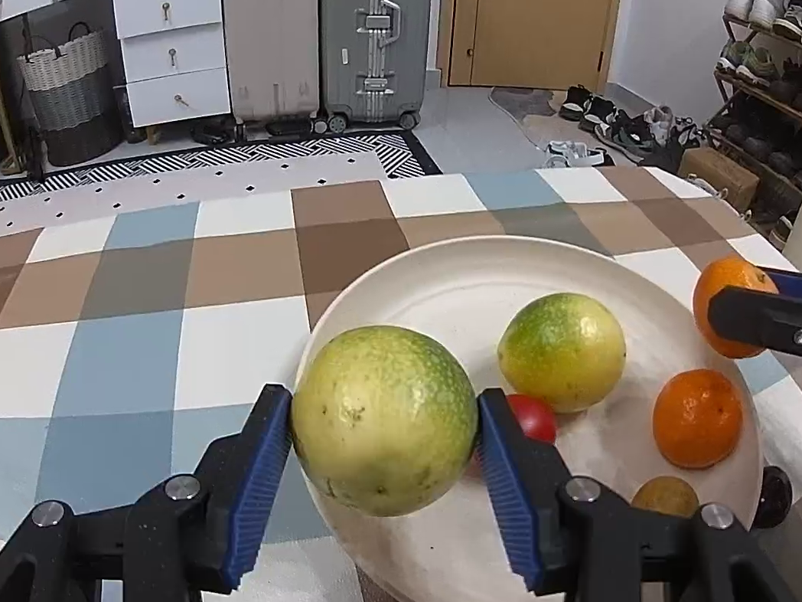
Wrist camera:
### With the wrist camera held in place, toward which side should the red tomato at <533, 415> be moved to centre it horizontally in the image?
Left.

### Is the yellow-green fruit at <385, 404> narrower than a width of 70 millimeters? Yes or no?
Yes.

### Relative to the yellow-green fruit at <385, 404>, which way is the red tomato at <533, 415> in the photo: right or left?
Right.

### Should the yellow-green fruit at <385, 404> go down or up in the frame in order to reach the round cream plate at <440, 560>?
Down.

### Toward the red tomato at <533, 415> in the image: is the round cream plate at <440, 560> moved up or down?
Up.

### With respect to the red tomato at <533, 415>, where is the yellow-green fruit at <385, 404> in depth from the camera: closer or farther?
Closer.

